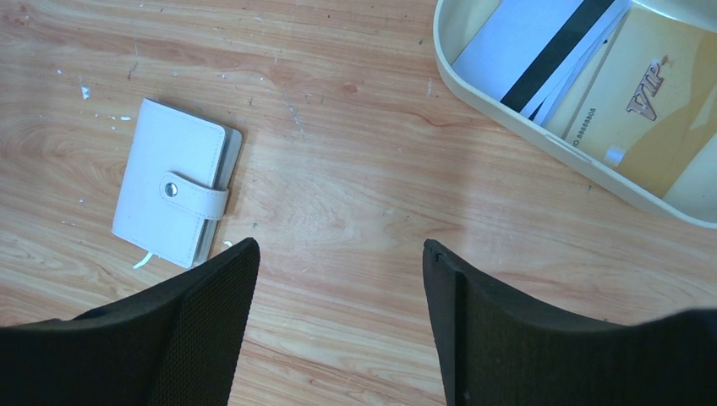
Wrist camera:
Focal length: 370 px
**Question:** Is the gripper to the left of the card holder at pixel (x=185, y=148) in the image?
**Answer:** Nope.

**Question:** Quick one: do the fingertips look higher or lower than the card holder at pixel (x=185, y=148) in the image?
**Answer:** Lower.

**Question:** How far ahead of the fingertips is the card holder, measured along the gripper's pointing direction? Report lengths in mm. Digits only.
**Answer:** 106

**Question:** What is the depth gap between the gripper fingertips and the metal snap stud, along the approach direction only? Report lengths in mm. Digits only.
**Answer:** 87

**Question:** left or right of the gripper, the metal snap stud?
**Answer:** left

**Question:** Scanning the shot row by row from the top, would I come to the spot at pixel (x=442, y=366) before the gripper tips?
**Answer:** Nope.

